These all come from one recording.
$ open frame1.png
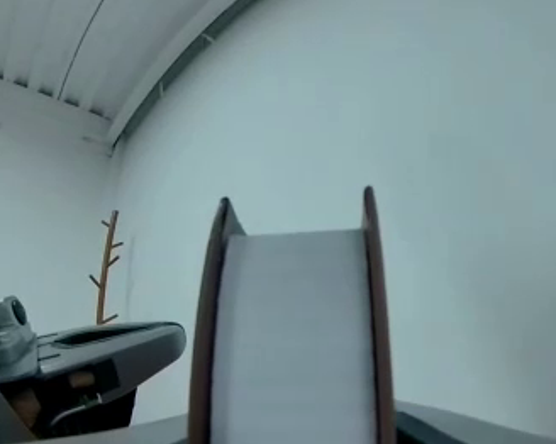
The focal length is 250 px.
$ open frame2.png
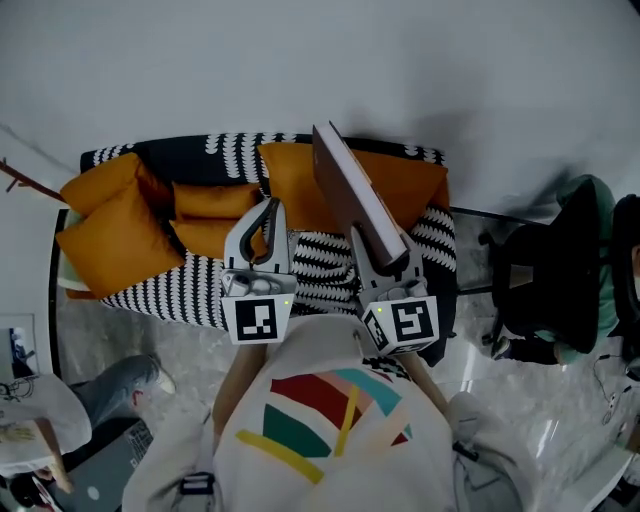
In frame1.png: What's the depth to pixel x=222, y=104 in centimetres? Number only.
115.5
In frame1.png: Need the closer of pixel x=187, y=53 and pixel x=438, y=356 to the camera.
pixel x=438, y=356
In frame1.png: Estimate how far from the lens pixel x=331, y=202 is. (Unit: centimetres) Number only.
61.4
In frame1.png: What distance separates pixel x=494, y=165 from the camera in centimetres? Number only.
37.7
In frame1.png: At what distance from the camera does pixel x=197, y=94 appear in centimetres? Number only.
141.2
